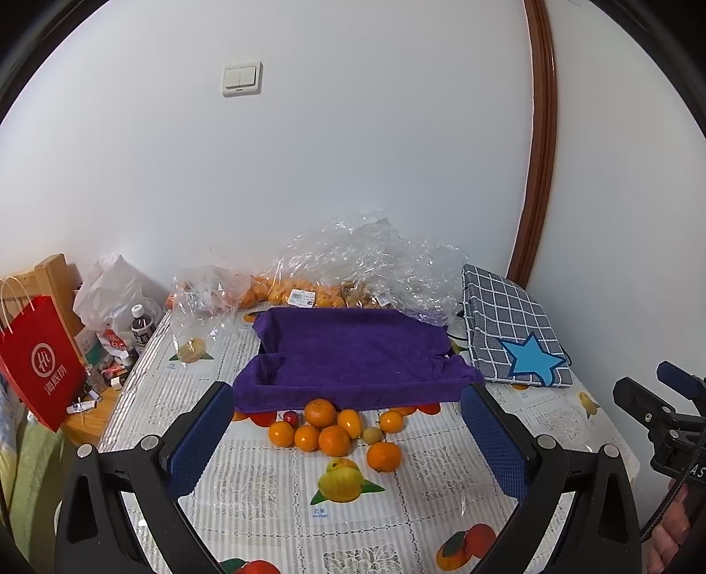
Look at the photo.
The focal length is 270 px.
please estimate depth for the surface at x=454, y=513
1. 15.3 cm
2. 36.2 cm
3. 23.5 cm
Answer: 3. 23.5 cm
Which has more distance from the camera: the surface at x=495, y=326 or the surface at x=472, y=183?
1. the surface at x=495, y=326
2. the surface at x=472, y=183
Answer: 2. the surface at x=472, y=183
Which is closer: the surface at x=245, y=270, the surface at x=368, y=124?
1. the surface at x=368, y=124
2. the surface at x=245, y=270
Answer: 1. the surface at x=368, y=124
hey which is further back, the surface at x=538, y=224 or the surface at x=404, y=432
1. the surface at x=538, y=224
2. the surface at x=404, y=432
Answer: 1. the surface at x=538, y=224
